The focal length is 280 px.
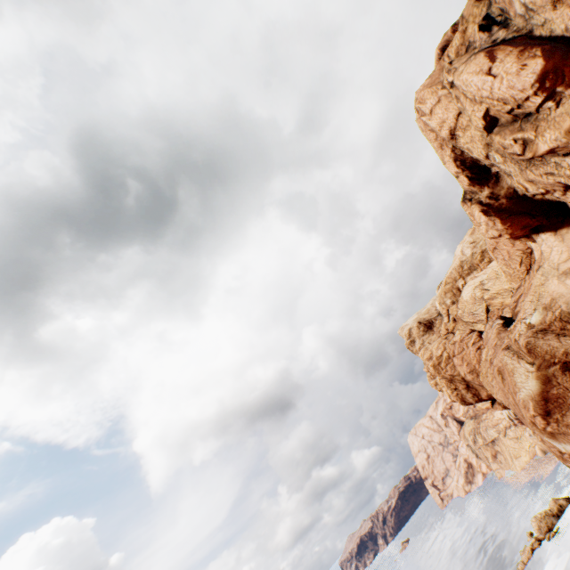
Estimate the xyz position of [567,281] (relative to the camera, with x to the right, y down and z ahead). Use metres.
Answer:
(14.83, -0.16, 14.95)

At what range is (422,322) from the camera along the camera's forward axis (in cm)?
7019

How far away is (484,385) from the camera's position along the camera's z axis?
98.0 feet

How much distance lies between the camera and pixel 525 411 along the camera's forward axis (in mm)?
18625

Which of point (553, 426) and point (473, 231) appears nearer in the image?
point (553, 426)

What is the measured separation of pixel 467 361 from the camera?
53000mm

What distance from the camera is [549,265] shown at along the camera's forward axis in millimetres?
15820

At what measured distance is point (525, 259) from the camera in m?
45.4

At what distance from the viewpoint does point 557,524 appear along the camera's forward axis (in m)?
54.1

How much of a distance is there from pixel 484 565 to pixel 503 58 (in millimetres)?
99013

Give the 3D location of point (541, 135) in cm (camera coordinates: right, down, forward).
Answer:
(966, -563, 1075)

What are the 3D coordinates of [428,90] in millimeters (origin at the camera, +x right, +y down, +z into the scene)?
(7622, -10312, 15102)

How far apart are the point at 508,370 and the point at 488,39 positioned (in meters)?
18.7

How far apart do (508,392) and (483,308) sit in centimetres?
3922

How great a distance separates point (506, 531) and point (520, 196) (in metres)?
90.9

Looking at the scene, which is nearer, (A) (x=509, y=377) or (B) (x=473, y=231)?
(A) (x=509, y=377)

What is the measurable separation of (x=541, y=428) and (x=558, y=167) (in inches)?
639

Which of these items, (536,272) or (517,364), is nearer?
(536,272)

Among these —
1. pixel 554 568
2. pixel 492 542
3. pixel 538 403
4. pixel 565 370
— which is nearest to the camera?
pixel 565 370

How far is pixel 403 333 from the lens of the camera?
7431 cm

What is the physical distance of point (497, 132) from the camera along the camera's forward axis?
1251 cm

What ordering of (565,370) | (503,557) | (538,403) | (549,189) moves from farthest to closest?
1. (503,557)
2. (538,403)
3. (565,370)
4. (549,189)

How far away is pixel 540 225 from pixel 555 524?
72422 millimetres
